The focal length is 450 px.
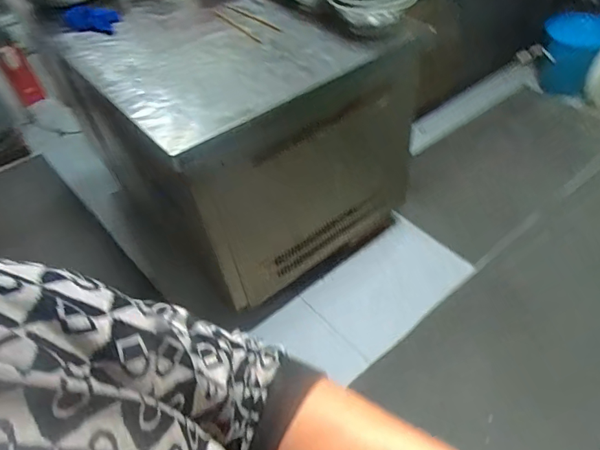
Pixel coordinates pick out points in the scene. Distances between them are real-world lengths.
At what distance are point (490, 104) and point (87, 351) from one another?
2407 millimetres

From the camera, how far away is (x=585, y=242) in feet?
5.32

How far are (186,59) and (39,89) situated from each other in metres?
1.78

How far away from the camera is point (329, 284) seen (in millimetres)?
1623

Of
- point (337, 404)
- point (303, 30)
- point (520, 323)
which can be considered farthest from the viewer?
point (520, 323)

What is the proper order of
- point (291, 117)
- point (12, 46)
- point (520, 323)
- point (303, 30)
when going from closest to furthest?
1. point (291, 117)
2. point (303, 30)
3. point (520, 323)
4. point (12, 46)

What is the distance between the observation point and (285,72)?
1.15 metres

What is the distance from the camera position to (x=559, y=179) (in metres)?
1.80

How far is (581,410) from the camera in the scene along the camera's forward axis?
1225mm

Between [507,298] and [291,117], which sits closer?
[291,117]

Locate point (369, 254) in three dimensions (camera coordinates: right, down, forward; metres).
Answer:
(0.257, 0.107, 1.634)

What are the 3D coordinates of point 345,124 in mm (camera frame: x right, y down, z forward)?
(124, -269, 1206)

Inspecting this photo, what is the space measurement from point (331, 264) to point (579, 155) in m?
1.16

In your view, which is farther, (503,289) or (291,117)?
(503,289)

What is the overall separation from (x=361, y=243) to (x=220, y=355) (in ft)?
4.49

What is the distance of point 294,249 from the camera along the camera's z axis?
1.37m

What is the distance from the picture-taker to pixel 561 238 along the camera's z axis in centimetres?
165.6

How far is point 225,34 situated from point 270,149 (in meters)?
0.33

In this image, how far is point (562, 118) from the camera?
185.0 cm

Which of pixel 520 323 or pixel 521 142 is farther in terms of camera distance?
pixel 521 142

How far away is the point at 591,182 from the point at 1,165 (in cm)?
256.5

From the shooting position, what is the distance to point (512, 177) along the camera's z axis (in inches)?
71.03

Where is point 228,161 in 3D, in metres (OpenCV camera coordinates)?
(-0.176, -0.156, 1.125)
